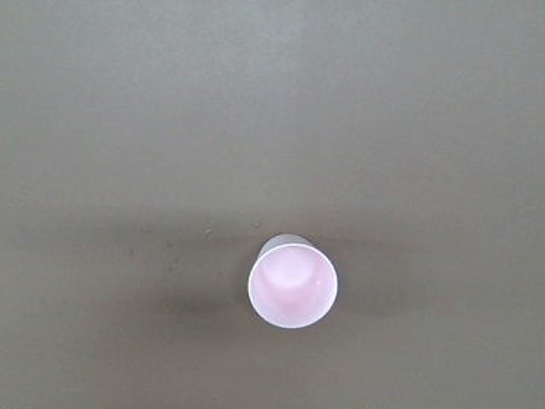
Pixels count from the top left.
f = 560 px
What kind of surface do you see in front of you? A plain, greyish-brown flat surface
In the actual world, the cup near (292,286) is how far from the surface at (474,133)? ~23.3cm.
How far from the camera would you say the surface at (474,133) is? ~55.9cm.
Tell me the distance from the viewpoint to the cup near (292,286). ~56.1cm.
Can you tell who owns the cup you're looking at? No, I can't tell who owns the cup from a photo.
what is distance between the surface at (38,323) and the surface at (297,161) ~31.5cm.
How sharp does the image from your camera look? Slightly soft and grainy
